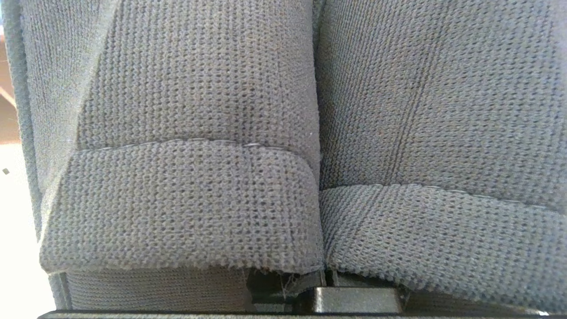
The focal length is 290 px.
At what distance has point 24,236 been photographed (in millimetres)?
774
